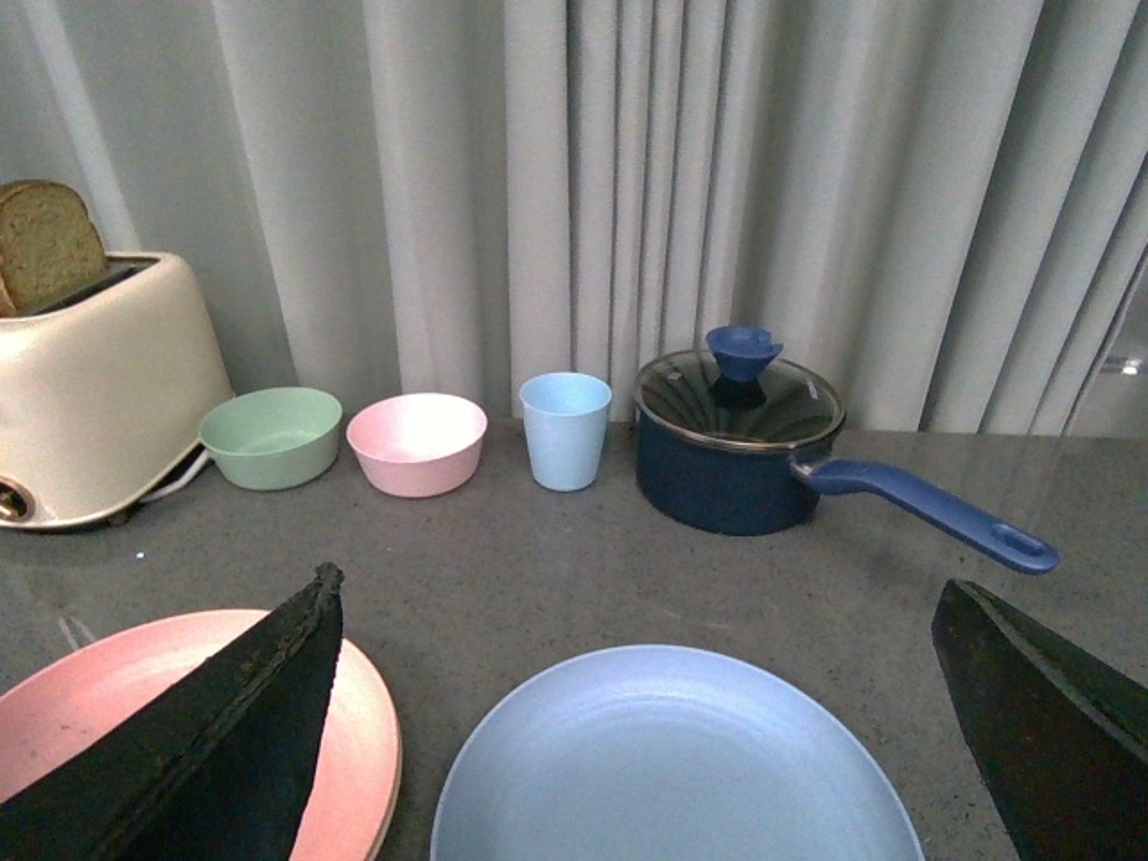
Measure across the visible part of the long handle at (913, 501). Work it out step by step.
True size ≈ 15.8 cm
Edge pixels: (819, 464), (1059, 559)
Size in the image = √((1059 − 819)² + (559 − 464)²) = 258 px
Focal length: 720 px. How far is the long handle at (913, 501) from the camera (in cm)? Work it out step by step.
Distance = focal length × true size / size in the image = 720 × 15.8 / 258 = 44.1 cm
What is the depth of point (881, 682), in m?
0.438
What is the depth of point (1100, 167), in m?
0.579
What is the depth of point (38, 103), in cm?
59.6
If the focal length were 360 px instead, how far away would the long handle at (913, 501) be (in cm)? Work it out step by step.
Distance = focal length × true size / size in the image = 360 × 15.8 / 258 = 22.0 cm
